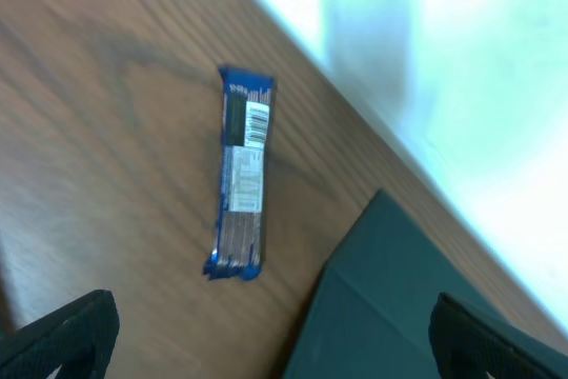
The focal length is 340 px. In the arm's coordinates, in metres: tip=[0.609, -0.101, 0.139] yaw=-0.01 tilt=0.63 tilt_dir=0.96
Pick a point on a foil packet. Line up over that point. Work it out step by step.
Foil packet: at (237, 257)
Where the gripper would land: (187, 250)
Error right in the image ~ 0.028 m
Error up in the image ~ -0.003 m
Image right, in the arm's axes = (cos(yaw), sin(yaw)) = (cos(-0.01), sin(-0.01)) = (1.000, -0.010)
Image up, in the arm's axes = (-sin(yaw), cos(yaw)) = (0.010, 1.000)
Move = error right * image right + error up * image up = 0.028 * (1.000, -0.010) + (-0.003) * (0.010, 1.000) = (0.028, -0.003) m
Target = tip + move = (0.609, -0.101) + (0.028, -0.003) = (0.637, -0.104) m
Length of the move = sqrt(0.028**2 + (-0.003)**2) = 0.028 m
Already lined up (within 0.02 m)? 0.028 >= 0.02, so no
